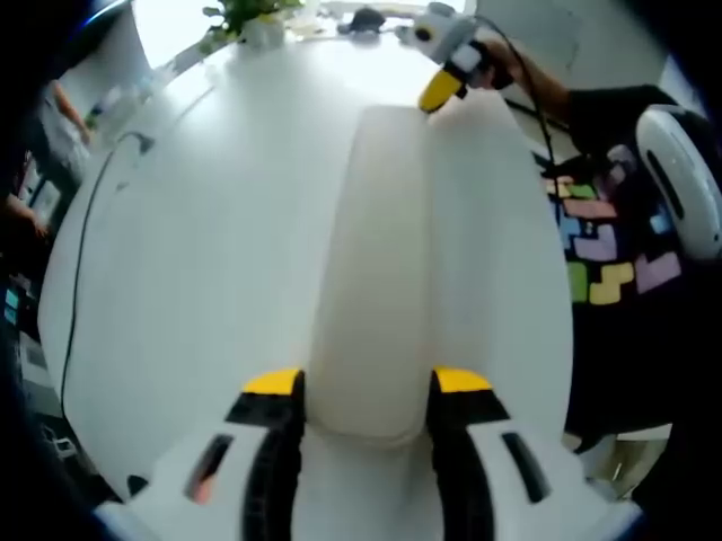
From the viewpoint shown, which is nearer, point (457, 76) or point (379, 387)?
point (379, 387)

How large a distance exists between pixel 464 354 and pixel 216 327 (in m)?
0.156

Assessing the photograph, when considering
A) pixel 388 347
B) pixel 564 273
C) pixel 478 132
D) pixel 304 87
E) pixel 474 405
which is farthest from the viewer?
pixel 304 87

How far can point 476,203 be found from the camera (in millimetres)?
167

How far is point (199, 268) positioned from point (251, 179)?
89 millimetres

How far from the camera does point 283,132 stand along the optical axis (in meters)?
0.207

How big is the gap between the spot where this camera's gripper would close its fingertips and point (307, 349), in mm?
32

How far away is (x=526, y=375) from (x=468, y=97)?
1.127 ft

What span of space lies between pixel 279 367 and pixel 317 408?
0.139 ft

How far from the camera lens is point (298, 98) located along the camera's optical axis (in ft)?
0.793

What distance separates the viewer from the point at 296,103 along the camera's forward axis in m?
0.236

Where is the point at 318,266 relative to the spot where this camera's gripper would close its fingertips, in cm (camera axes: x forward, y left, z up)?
(2.2, 2.8, 5.2)

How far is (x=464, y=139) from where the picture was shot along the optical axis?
202 millimetres

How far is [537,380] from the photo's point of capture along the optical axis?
11.3cm

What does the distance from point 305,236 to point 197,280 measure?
89 millimetres

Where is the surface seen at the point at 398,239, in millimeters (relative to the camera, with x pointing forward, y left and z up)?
(116, -15, 14)

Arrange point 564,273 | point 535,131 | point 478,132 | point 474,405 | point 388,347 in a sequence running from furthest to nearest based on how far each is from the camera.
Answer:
point 535,131 > point 478,132 > point 564,273 > point 388,347 > point 474,405

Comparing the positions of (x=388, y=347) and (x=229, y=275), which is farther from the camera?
(x=229, y=275)

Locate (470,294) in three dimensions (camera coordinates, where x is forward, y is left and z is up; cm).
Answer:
(13.8, -6.5, -1.6)

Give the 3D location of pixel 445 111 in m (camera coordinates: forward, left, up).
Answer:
(0.226, -0.092, 0.188)

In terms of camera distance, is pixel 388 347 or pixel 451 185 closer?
pixel 388 347

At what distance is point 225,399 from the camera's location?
0.111 metres

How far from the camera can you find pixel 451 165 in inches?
7.24

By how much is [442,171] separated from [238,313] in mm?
188

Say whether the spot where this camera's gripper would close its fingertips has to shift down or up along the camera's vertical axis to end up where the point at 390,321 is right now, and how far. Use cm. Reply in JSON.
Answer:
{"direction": "up", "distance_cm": 2.7}

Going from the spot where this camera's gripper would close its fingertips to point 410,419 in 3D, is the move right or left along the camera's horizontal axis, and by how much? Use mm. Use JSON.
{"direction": "right", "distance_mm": 21}

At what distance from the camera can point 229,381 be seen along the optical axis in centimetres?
11.6
